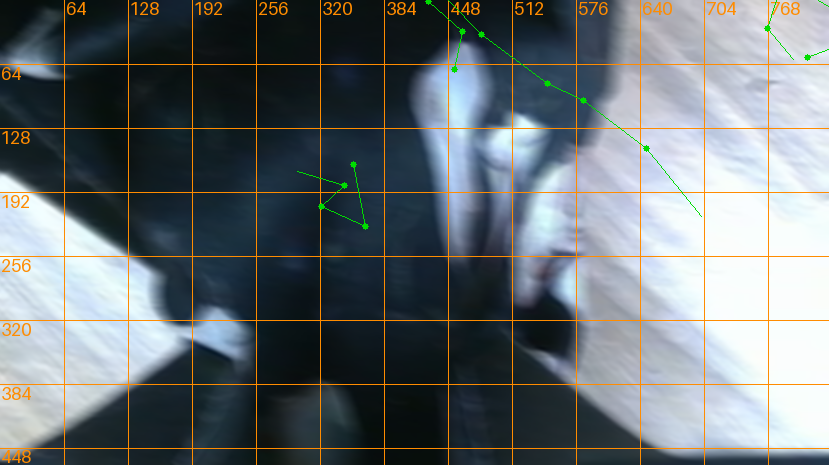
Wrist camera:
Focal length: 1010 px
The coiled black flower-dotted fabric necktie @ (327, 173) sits 6.1 centimetres from the gripper's fingertips.
